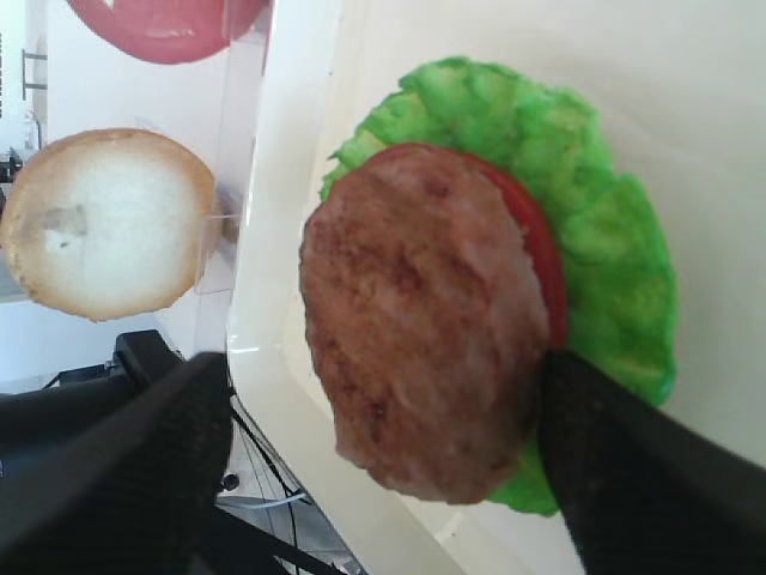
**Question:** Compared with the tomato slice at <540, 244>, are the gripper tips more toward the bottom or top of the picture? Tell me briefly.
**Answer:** The gripper tips are nearer the bottom of the picture than the tomato slice at <540, 244>.

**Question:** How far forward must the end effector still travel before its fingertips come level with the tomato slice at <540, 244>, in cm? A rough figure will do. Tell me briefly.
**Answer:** 2 cm in the pointing direction.

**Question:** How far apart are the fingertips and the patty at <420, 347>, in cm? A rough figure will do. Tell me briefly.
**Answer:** Something like 1 cm.

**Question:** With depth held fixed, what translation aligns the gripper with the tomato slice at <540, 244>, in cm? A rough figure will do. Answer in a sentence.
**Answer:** Adjust 4 cm to the right and 2 cm up.

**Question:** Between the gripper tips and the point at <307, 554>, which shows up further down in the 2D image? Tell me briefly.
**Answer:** In the 2D image, the point at <307, 554> appears further down.

